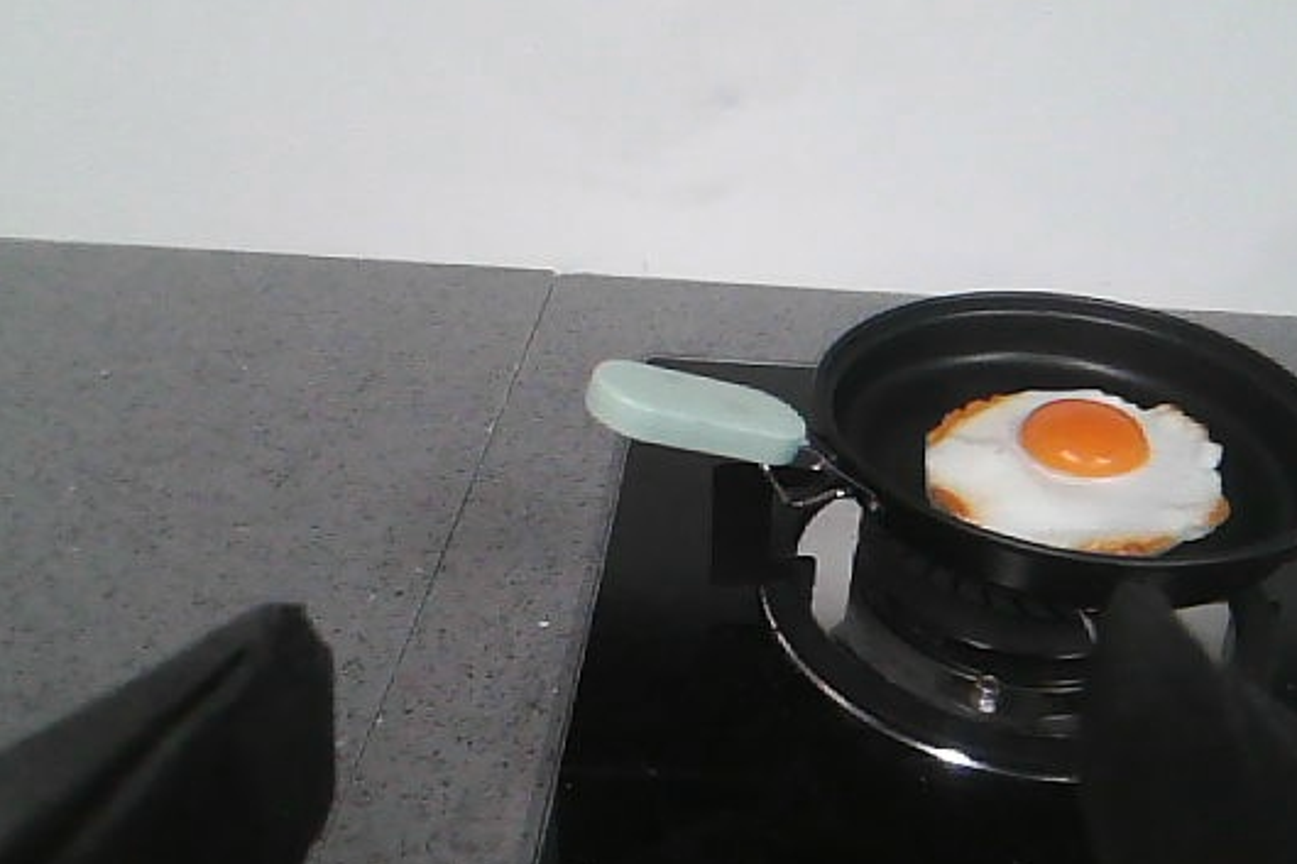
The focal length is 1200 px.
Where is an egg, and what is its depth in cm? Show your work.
Location: (1063, 468)
Edges: (928, 472), (1219, 472)
Size in pixels = 1219 − 928 = 291 px
True size ≈ 9.3 cm
Depth = focal length × true size / size in pixels = 1200 × 9.3 / 291 = 38.4 cm
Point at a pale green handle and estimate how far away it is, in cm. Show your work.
Location: (666, 407)
Edges: (587, 390), (805, 437)
Size in pixels = √((805 − 587)² + (437 − 390)²) = 223 px
True size ≈ 6.3 cm
Depth = focal length × true size / size in pixels = 1200 × 6.3 / 223 = 33.9 cm
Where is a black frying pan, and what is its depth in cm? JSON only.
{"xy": [921, 358], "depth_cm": 45.0}
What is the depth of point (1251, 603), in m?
0.430
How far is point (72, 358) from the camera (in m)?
0.561
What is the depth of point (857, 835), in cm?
34.5
